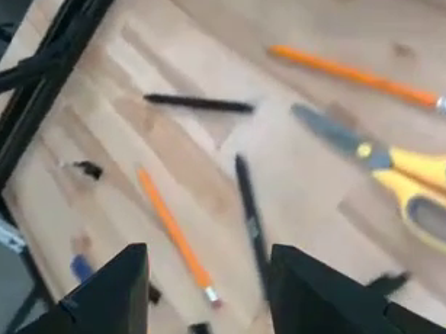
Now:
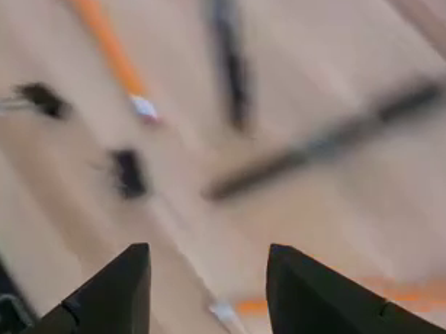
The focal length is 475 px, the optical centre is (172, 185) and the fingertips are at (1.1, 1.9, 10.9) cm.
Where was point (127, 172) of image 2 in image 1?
out of view
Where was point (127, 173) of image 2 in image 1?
out of view
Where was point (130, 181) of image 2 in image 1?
out of view
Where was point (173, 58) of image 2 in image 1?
[228, 262]
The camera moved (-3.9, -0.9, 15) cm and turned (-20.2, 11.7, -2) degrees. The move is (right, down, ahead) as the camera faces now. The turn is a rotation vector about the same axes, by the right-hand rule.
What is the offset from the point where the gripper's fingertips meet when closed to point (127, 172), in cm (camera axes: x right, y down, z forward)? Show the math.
In image 1: out of view, so can't triangulate
Estimated depth: about 30.1 cm
Right of the camera = (x - centre x) * depth / focal length = (127 - 172) * 30.1 / 475 = -2.9 cm
Down from the camera = (y - centre y) * depth / focal length = (172 - 185) * 30.1 / 475 = -0.8 cm
Offset = (right, down, depth) - fingertips = (-2.9, -0.8, 30.1) - (1.1, 1.9, 10.9) = (-4.0, -2.7, 19.2) cm
Between the fingers? no
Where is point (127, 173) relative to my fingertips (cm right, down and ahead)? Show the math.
In image 1: out of view, so can't triangulate
Estimated depth: about 30.1 cm
Right of the camera = (x - centre x) * depth / focal length = (127 - 172) * 30.1 / 475 = -2.9 cm
Down from the camera = (y - centre y) * depth / focal length = (173 - 185) * 30.1 / 475 = -0.8 cm
Offset = (right, down, depth) - fingertips = (-2.9, -0.8, 30.1) - (1.1, 1.9, 10.9) = (-4.0, -2.7, 19.2) cm
Between the fingers? no
